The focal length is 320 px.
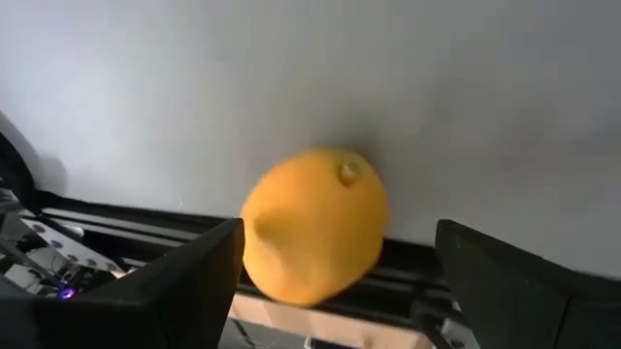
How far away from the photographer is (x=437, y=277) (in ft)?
0.501

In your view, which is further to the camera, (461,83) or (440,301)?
(440,301)

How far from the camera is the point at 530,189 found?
115 millimetres

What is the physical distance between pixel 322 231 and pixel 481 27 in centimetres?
7.7

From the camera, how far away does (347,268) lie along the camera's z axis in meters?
0.114

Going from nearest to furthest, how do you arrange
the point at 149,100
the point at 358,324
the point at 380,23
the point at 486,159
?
the point at 380,23 → the point at 486,159 → the point at 149,100 → the point at 358,324

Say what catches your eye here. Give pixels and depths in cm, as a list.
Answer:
- lemon [314, 225]: 10.7 cm

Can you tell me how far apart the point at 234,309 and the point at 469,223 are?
0.744 ft

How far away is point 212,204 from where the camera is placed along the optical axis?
0.177 meters

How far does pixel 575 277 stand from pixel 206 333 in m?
0.084

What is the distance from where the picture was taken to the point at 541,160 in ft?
0.349

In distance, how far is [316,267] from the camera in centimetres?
11.1

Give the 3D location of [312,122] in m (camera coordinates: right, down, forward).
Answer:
(0.000, -0.021, 0.122)

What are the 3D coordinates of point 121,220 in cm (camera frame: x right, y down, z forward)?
(-12.5, 2.8, 20.3)

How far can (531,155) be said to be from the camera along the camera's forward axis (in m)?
0.107

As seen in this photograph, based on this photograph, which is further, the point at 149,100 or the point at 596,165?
the point at 149,100

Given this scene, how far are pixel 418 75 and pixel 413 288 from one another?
4.37 inches

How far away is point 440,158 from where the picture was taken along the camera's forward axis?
0.117m
